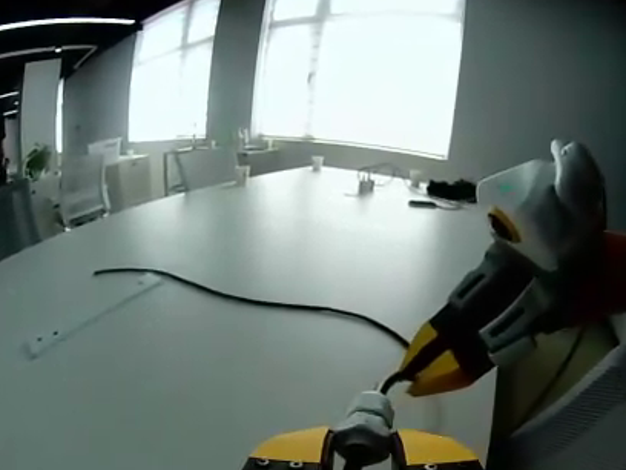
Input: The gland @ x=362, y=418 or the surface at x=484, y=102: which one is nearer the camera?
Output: gland @ x=362, y=418
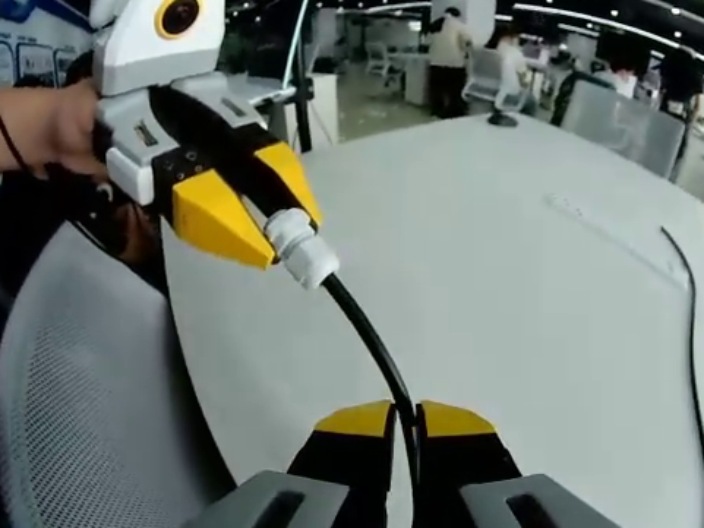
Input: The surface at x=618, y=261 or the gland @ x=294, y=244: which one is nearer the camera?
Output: gland @ x=294, y=244
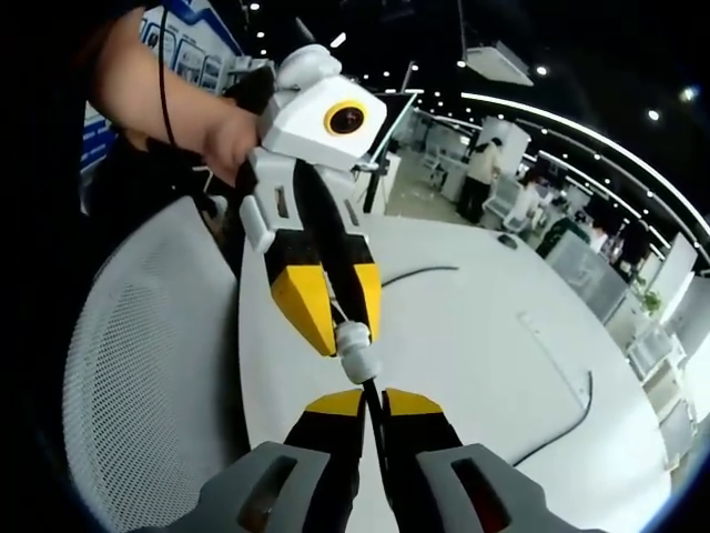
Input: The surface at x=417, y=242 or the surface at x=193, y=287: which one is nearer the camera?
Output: surface at x=193, y=287
